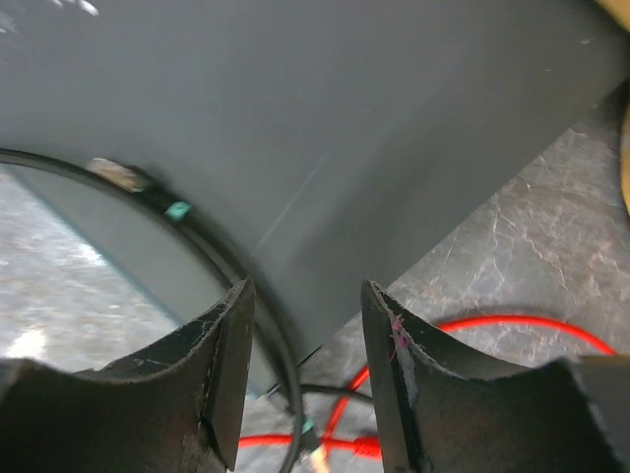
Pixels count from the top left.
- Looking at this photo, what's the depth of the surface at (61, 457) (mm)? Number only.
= 40
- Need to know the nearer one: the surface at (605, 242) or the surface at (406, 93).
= surface at (406, 93)
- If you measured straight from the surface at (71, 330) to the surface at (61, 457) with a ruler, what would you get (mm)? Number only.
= 238
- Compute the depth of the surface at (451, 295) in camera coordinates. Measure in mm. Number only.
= 242
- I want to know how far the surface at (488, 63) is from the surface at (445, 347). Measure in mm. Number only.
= 144
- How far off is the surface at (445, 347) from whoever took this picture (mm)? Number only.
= 84
